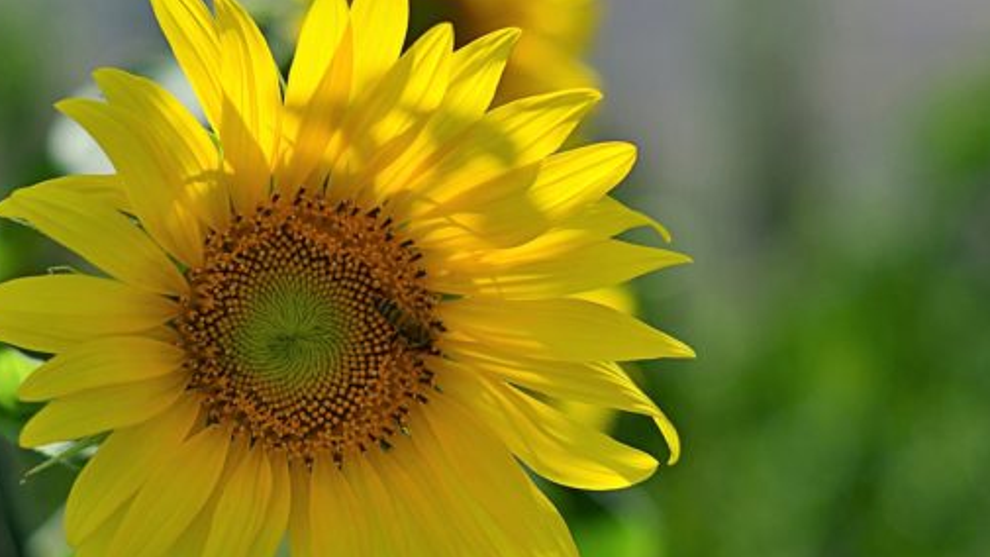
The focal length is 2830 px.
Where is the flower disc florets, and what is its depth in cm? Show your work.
Location: (308, 326)
Edges: (249, 214), (373, 446)
Size in the image = √((373 - 249)² + (446 - 214)²) = 263 px
Actual size ≈ 5.2 cm
Depth = focal length · actual size / size in the image = 2830 · 5.2 / 263 = 56.0 cm
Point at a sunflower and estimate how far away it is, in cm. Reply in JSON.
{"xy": [334, 330], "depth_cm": 57.6}
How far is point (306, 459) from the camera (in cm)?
55.5
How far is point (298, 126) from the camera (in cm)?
53.6
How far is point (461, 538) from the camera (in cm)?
54.1
